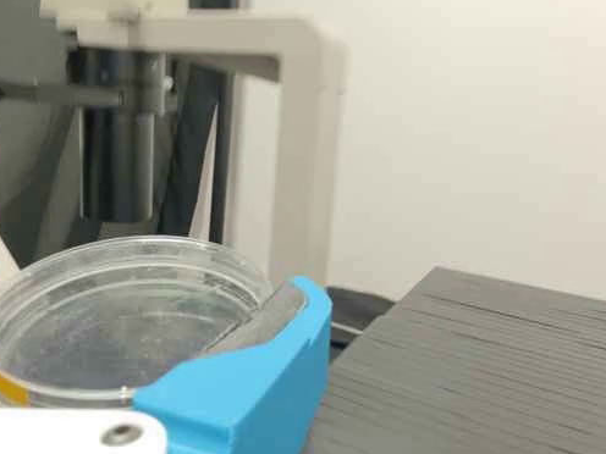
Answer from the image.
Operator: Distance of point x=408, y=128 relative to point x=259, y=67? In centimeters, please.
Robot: 78.6 centimeters
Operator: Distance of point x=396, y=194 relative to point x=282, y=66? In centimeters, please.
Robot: 83.2 centimeters
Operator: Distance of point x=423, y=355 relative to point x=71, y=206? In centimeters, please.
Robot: 80.7 centimeters
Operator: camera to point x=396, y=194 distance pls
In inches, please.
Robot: 42.9 inches
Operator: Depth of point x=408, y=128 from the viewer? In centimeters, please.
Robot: 106.2 centimeters
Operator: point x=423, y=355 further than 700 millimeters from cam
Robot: No
